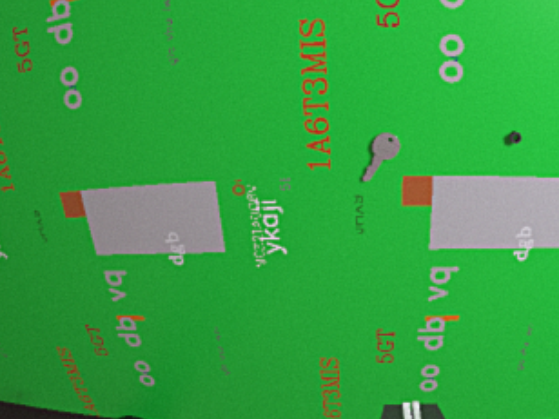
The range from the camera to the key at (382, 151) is 382 mm.
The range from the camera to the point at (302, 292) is 450 mm.
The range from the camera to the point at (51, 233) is 466 mm.
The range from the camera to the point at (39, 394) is 581 mm.
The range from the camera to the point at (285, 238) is 429 mm.
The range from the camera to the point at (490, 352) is 447 mm.
